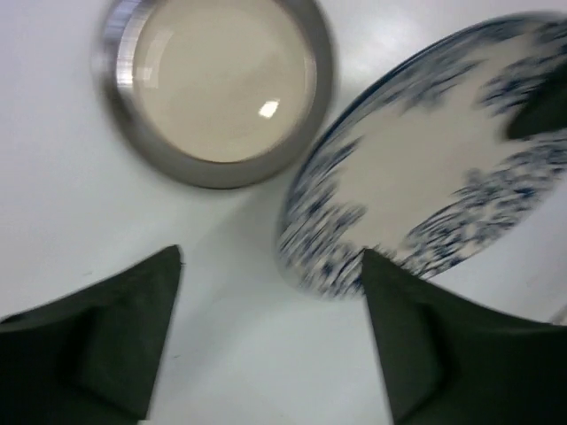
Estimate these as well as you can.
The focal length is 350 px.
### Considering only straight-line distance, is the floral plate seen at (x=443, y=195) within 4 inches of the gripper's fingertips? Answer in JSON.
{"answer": false}

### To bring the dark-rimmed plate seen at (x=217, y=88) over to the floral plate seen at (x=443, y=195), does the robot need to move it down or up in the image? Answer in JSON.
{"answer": "down"}

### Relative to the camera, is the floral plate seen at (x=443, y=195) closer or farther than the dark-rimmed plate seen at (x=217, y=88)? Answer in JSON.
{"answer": "closer"}

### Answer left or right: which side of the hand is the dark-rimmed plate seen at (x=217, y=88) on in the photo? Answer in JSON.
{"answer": "left"}

